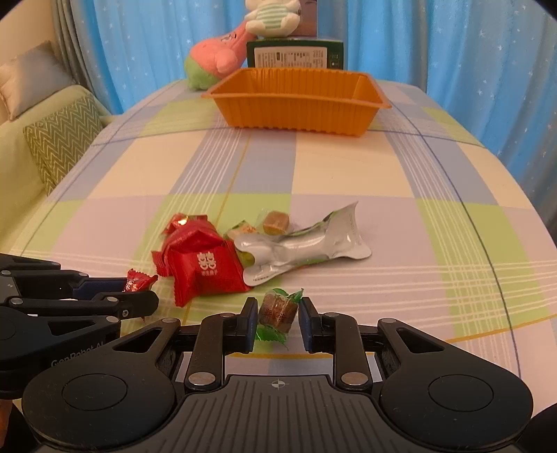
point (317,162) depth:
317 mm.
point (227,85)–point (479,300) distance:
465 mm.
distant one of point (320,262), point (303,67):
Point (303,67).
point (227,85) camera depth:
385 mm.
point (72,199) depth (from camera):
300 mm.
